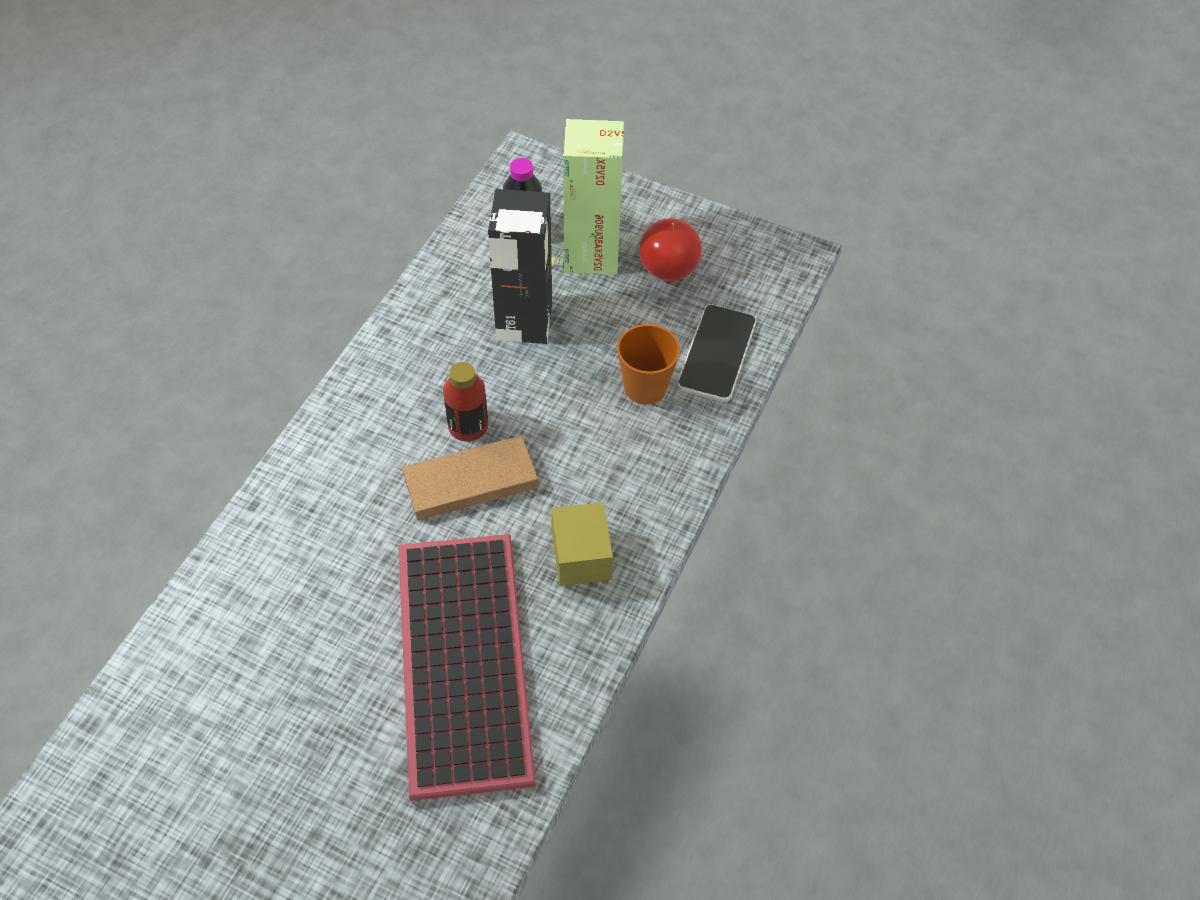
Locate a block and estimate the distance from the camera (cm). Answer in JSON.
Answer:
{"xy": [581, 544], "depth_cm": 144.3}

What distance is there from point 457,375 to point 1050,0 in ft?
8.42

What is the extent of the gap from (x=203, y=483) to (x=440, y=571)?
118.2cm

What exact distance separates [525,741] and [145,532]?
4.378ft

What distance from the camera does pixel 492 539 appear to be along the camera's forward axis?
1.49 m

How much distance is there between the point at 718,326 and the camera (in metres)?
1.68

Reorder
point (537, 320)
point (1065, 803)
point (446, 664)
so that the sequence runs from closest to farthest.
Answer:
point (446, 664) < point (537, 320) < point (1065, 803)

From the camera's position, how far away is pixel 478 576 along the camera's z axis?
4.784ft

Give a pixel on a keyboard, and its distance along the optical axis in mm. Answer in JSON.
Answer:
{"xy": [463, 669], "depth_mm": 1397}

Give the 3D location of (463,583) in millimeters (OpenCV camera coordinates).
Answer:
(-154, 151, 1453)

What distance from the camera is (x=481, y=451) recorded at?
1551 millimetres

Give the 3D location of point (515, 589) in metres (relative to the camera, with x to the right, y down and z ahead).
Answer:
(-0.096, 0.158, 1.455)

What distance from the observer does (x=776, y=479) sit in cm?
251.9

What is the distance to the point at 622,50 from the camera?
10.631 feet

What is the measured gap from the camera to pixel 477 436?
1581 mm

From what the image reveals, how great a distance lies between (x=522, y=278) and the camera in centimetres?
157.1

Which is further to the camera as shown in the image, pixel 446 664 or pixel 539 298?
pixel 539 298

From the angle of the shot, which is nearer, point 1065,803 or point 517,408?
point 517,408

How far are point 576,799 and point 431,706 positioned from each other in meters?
0.85
